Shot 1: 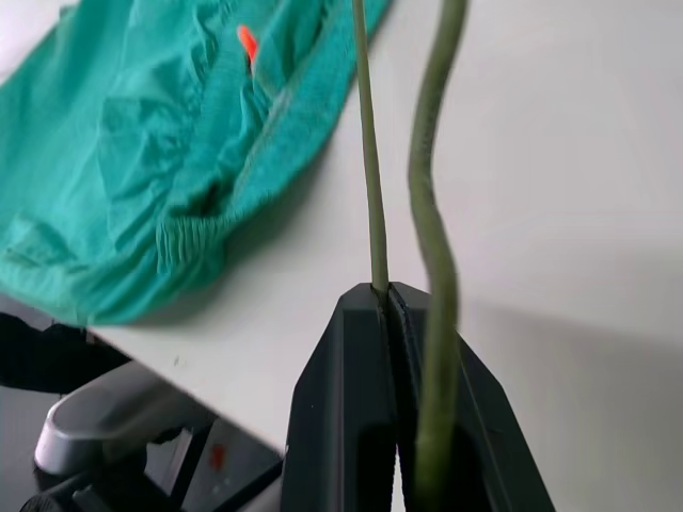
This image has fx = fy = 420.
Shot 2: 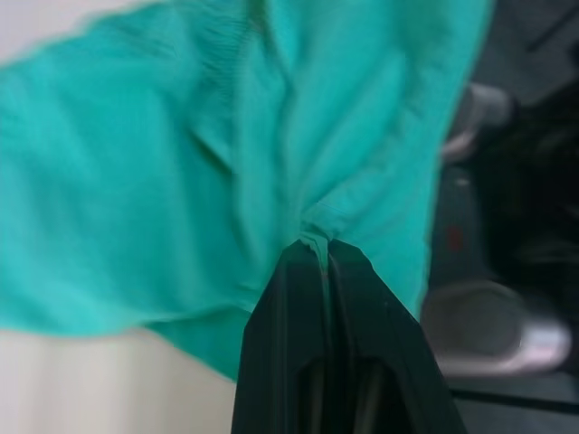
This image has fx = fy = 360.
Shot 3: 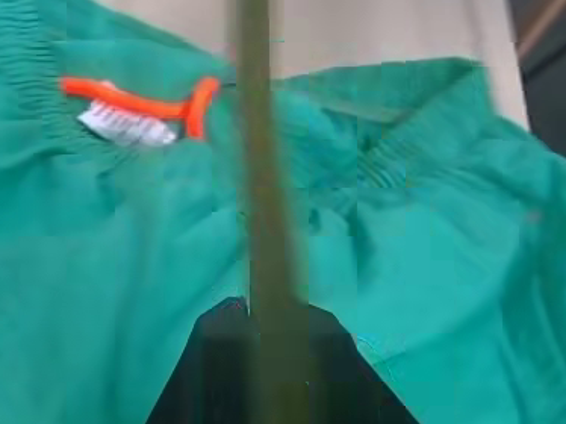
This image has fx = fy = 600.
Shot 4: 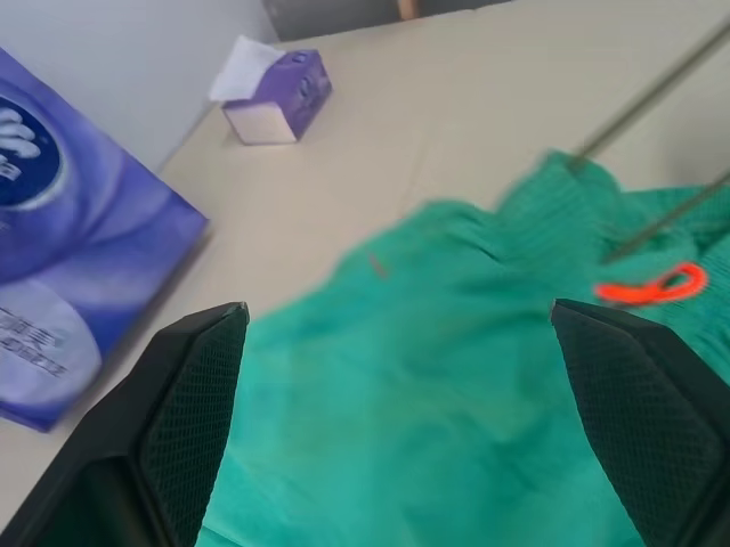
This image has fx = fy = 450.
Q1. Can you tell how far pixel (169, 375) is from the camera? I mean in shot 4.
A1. 2.6 inches

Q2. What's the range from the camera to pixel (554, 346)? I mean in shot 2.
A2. 11.9 inches

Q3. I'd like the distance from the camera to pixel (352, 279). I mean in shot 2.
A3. 2.8 inches

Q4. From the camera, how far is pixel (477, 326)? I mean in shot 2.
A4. 13.1 inches

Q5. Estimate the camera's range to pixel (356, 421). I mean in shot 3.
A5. 2.7 inches

